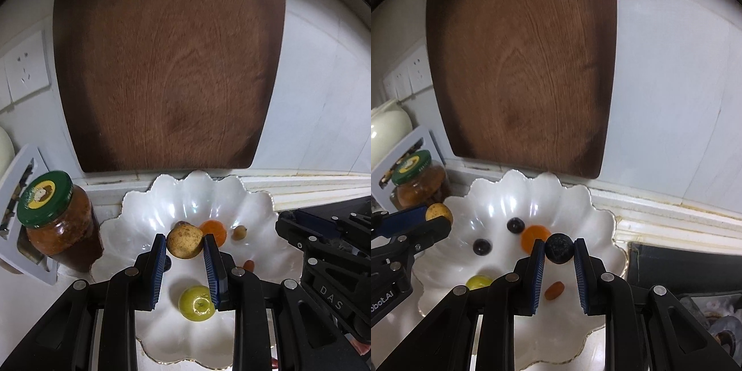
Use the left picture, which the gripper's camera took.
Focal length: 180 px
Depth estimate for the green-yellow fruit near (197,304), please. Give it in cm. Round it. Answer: around 16 cm
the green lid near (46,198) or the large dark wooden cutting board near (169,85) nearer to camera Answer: the green lid
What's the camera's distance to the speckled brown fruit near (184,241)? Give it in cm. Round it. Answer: around 11 cm
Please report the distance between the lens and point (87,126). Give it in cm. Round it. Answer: around 19 cm
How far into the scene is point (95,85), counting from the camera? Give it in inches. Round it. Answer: around 6 in
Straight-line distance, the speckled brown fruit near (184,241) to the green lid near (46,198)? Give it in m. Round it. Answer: around 0.15 m
